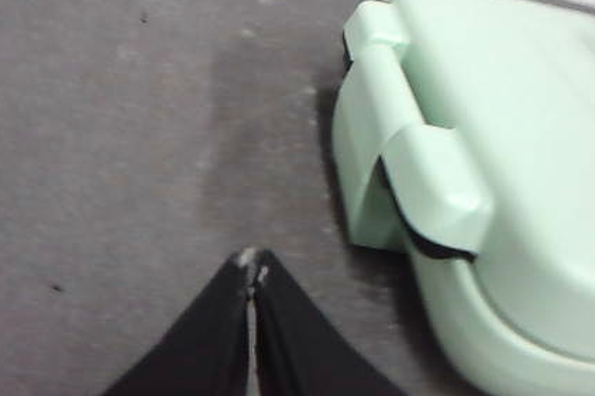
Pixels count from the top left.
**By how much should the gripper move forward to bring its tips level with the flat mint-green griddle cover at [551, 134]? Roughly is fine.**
14 cm

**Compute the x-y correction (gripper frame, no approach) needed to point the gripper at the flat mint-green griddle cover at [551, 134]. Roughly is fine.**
Right: 12 cm, down: 3 cm

